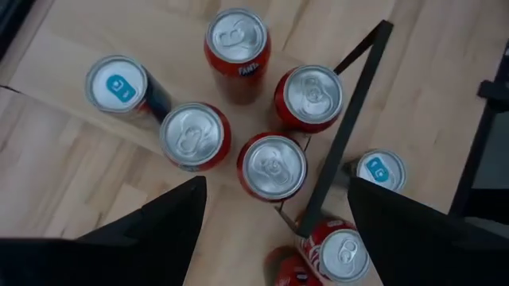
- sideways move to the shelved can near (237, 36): 1.1 inches to the left.
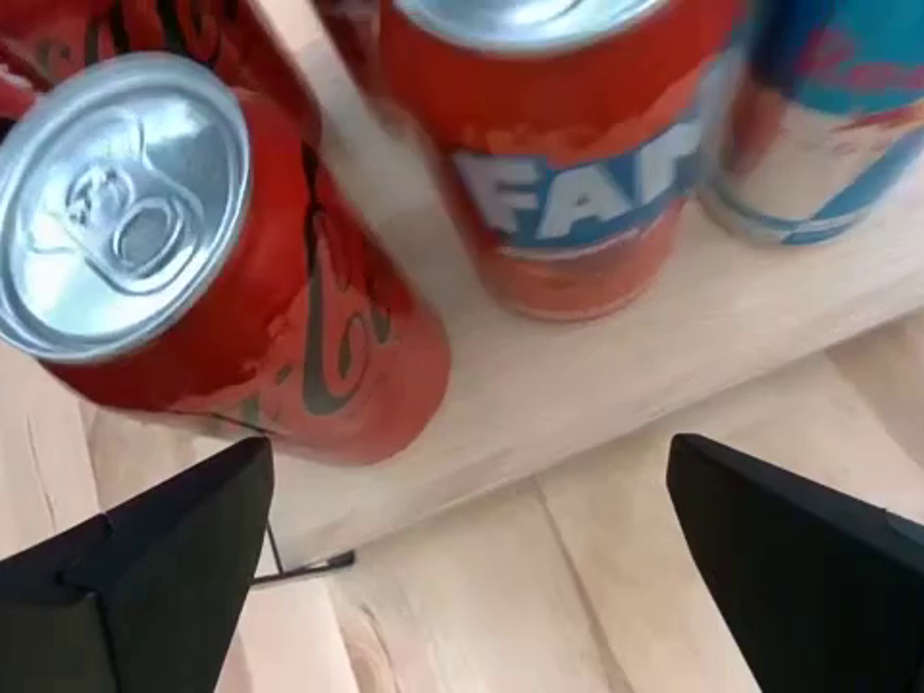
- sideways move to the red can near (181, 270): 1.8 inches to the left.
